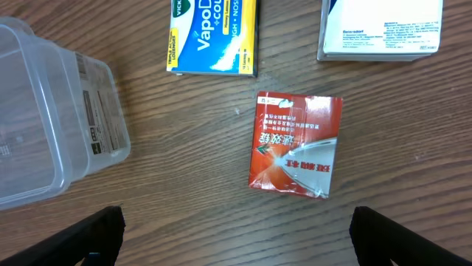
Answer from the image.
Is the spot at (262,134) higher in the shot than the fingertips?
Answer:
Yes.
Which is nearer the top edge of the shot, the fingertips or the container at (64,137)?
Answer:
The container at (64,137) is nearer the top of the shot than the fingertips.
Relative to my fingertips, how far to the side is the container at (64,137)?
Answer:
About 12.1 cm left.
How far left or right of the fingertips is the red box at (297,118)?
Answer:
Looks like 5.3 cm right.
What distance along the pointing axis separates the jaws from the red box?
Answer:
Approx. 11.6 cm.
